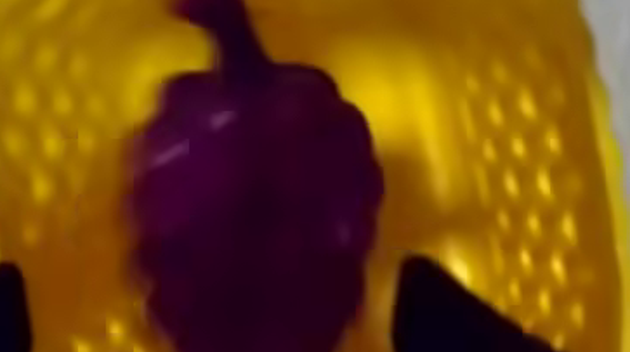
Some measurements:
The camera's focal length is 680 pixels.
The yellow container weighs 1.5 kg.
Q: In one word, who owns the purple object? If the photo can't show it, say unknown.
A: Unknown
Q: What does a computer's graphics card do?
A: It processes and produces the images shown on the screen.
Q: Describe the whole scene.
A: A dark purple object shaped like a bunch of grapes, with a stem at the top, is seen up close against a yellow, textured basket or container. Dark gripper fingertips show at the lower left and lower right, and a pale grey surface is visible at the right edge. The picture is rather blurry.
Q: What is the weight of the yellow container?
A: 1.5 kg
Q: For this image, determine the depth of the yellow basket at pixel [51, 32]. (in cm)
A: 20.9 cm.
